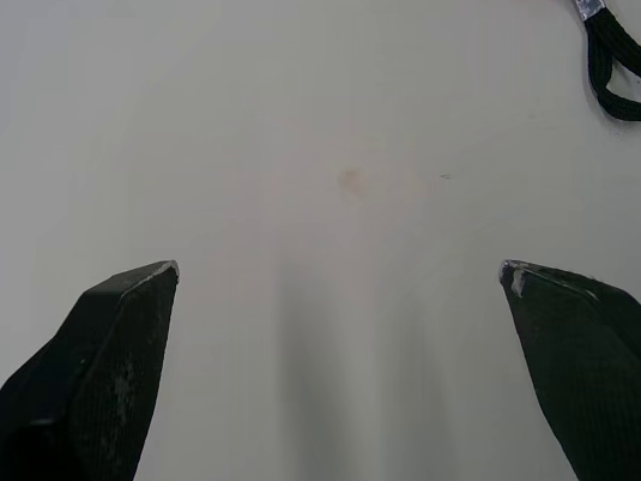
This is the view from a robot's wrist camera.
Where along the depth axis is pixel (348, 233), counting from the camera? 0.159 meters from the camera.
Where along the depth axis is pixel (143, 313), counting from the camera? 0.079 meters from the camera.
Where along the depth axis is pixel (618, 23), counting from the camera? 0.156 meters from the camera.
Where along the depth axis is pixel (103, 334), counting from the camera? 0.064 meters from the camera.
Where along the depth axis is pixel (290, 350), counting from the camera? 0.153 meters from the camera.
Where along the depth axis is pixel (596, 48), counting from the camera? 0.157 meters from the camera.
